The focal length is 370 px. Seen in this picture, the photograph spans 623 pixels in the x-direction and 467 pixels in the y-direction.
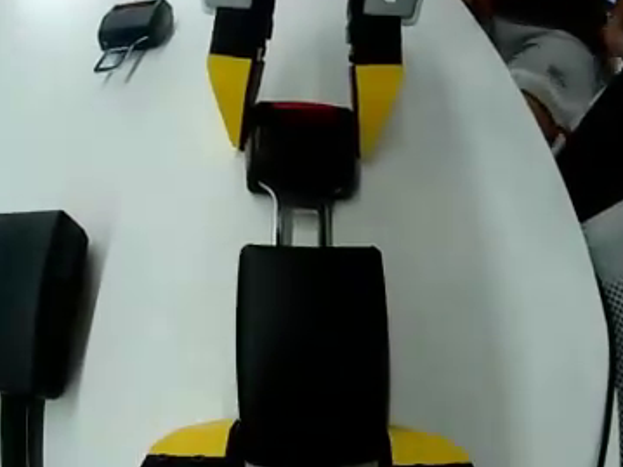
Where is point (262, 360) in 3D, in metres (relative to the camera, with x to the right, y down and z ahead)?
(-0.015, 0.038, 0.105)

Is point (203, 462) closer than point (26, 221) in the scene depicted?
Yes

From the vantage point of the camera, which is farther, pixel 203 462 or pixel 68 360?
pixel 68 360

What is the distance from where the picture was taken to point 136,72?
207 millimetres

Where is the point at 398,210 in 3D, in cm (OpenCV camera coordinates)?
(4.1, -1.1, 17.3)

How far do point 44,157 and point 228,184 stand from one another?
0.377ft

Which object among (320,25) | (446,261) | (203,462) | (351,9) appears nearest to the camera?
(203,462)

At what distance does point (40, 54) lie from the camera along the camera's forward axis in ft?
0.714

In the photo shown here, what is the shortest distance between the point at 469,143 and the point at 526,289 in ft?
0.309

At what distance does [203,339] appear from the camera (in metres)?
0.132

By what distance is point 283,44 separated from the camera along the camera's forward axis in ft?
0.765

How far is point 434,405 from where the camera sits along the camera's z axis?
13.0cm

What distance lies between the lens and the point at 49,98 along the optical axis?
19.1cm

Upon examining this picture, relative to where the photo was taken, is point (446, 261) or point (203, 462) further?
point (446, 261)

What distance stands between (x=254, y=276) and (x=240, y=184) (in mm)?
66

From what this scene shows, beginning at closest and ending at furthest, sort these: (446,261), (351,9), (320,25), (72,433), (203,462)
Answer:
(203,462) → (72,433) → (351,9) → (446,261) → (320,25)

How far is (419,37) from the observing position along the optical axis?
0.874ft

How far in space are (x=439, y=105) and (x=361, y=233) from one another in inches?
4.64

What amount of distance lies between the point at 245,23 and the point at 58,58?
191 millimetres

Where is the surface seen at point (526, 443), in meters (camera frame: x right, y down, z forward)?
(0.096, 0.091, 0.123)

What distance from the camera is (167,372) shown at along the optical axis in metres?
0.124

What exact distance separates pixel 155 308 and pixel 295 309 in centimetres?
6.3

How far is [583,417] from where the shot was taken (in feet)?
0.425
